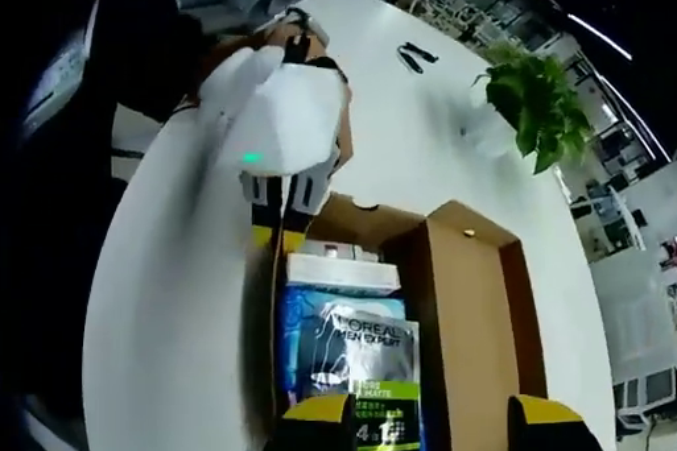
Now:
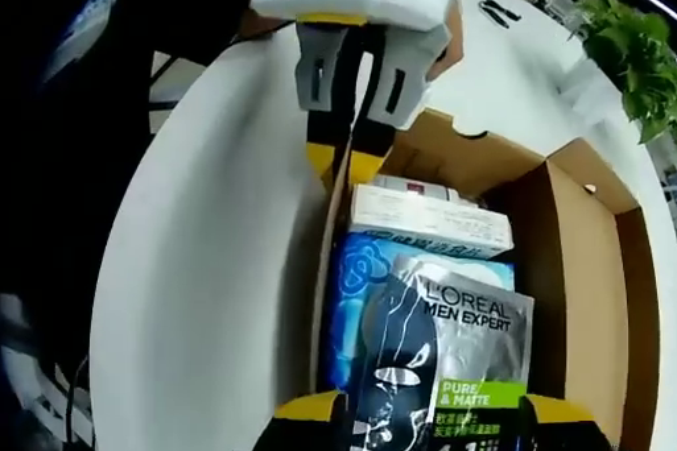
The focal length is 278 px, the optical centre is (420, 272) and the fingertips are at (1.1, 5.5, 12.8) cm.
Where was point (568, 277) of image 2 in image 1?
[443, 305]
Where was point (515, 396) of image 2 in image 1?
[412, 391]
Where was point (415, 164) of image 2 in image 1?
[330, 227]
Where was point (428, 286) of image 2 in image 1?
[339, 320]
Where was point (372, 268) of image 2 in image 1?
[303, 310]
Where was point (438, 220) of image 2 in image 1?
[345, 274]
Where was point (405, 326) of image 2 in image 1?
[327, 346]
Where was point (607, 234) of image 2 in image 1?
[489, 265]
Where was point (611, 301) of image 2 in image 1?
[493, 318]
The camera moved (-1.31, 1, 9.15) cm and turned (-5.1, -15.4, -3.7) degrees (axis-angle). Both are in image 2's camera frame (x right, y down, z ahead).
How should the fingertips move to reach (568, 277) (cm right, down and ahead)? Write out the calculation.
In image 1: (443, 305)
Lens distortion: too large to triangulate
Depth by eye ≈ 19.5 cm
Right of the camera ≈ 11.5 cm
Down from the camera ≈ 0.4 cm
From the fingertips = (right, down, depth) − fingertips = (11.5, 0.4, 19.5) − (1.1, 5.5, 12.8) = (10.4, -5.1, 6.7) cm
Would the fingertips close on that exact spot? no
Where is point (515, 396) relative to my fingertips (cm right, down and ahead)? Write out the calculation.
In image 1: (412, 391)
Lens distortion: too large to triangulate
Depth by eye ≈ 18.5 cm
Right of the camera ≈ 7.1 cm
Down from the camera ≈ 9.3 cm
From the fingertips = (right, down, depth) − fingertips = (7.1, 9.3, 18.5) − (1.1, 5.5, 12.8) = (6.0, 3.8, 5.7) cm
Would the fingertips close on that exact spot? no
